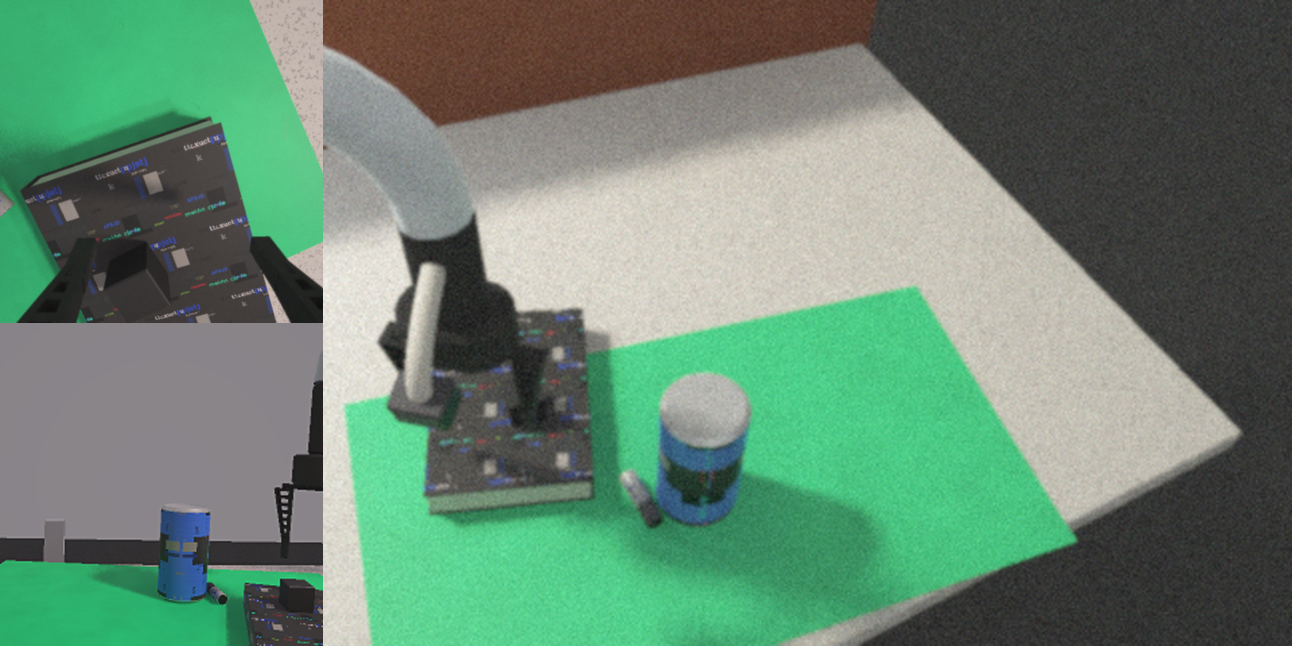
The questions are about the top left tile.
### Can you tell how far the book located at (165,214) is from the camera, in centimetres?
The depth is 17.0 cm.

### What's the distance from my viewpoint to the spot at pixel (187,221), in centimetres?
About 17.2 cm.

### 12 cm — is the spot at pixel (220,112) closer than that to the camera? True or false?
false

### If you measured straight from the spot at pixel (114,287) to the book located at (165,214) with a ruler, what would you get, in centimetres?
My estimate is 5.0 cm.

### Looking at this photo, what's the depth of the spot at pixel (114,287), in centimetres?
Roughly 15.0 cm from the viewpoint.

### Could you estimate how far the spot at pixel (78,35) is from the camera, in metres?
Looks like 0.165 m.

